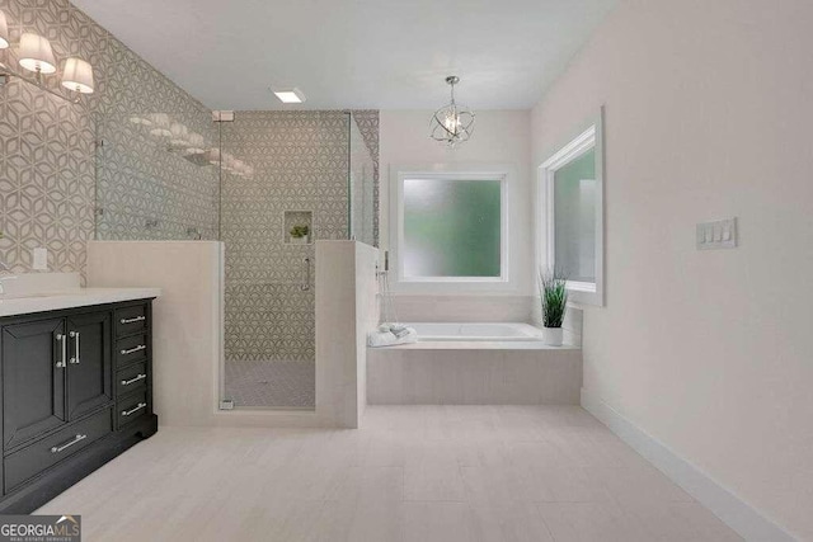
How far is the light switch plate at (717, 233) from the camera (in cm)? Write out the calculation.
Edge pixels: (695, 233), (738, 233)
Physical size: about 17.3 cm
Size in the image = 738 - 695 = 43 px
Focal length: about 510 px
Depth = focal length * physical size / size in the image = 510 * 17.3 / 43 = 205.2 cm
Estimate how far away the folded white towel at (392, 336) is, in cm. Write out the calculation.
Edge pixels: (367, 339), (416, 333)
Physical size: about 36.6 cm
Size in the image = sqrt((416 - 367)^2 + (339 - 333)^2) = 49 px
Depth = focal length * physical size / size in the image = 510 * 36.6 / 49 = 380.9 cm
